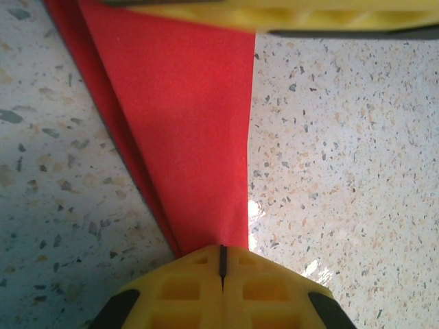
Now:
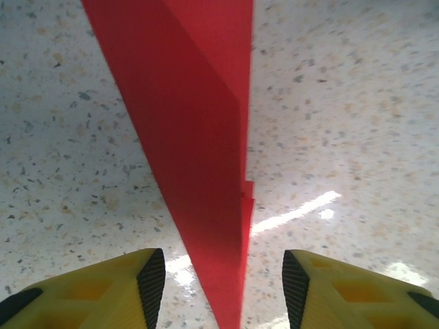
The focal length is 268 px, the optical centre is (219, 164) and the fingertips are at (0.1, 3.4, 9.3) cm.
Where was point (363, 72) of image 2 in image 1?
[344, 80]
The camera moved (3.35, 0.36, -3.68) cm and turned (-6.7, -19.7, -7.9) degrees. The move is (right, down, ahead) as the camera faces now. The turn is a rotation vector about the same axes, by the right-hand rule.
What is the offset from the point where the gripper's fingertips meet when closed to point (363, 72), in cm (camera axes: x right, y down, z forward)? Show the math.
Same point in image 1: (344, 80)
Lens distortion: small
Without the rotation = (344, 80) rotated by (6.7, 19.7, 7.9) degrees = (514, 45)
Disparity in x = 514 - 363 = 151 px
Pixels from centre = 514 - 219 = 295 px
Depth = (focal length × move right - pixels from centre × move ahead) / disparity = (268 × 3.35 - 295 × (-3.68)) / 151 = (897.8 - (-1085.6)) / 151 = 1983.4 / 151 = 13.1 cm
Right of the camera = (x - centre x) × depth / focal length = (363 - 219) × 13.1 / 268 = 7.0 cm
Down from the camera = (y - centre y) × depth / focal length = (72 - 164) × 13.1 / 268 = -4.5 cm
Offset = (right, down, depth) - fingertips = (7.0, -4.5, 13.1) - (0.1, 3.4, 9.3) = (6.9, -7.9, 3.8) cm
Between the fingers? no
